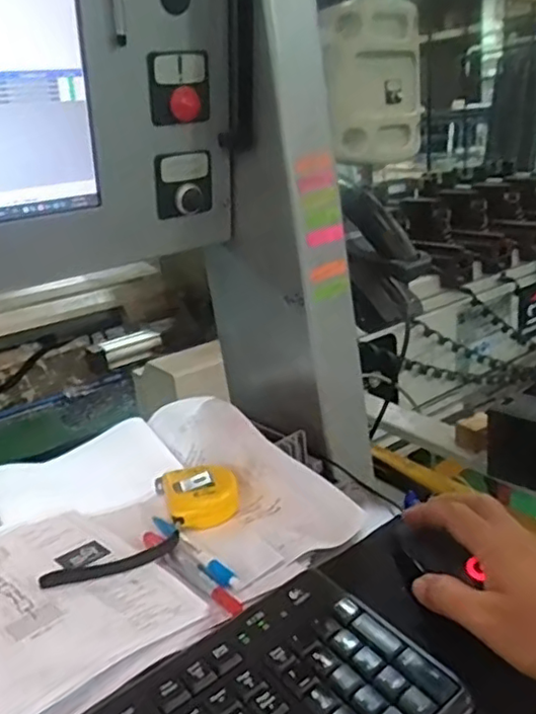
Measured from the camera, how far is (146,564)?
0.500m

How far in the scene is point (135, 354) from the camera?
1968mm

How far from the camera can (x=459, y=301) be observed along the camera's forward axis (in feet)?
7.782

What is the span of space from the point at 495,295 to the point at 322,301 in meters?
2.112

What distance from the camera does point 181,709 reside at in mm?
375

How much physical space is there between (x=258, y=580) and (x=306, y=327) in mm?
243

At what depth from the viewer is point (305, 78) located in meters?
0.574

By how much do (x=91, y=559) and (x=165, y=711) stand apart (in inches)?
6.17

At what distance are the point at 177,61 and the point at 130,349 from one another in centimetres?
147.3

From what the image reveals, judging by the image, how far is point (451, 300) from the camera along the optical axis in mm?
2380

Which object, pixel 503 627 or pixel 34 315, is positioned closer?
pixel 503 627

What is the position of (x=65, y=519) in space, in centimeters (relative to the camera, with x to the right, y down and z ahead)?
(-17.4, 13.9, 55.7)

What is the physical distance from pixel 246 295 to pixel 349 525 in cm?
26.8

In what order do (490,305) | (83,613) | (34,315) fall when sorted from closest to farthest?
1. (83,613)
2. (34,315)
3. (490,305)

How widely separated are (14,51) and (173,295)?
2012 millimetres

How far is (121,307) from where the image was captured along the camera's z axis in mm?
2500

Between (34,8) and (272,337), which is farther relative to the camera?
(272,337)

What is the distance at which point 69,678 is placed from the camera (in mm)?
393

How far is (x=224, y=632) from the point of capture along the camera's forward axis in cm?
42.3

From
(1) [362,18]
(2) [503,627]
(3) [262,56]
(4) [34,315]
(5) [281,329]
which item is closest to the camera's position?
(2) [503,627]

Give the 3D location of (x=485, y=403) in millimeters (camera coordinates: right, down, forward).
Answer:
(967, 206, 2804)

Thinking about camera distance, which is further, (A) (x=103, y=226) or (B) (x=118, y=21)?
(A) (x=103, y=226)

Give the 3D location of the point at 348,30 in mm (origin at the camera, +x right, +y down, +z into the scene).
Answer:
(217, -887, 1699)
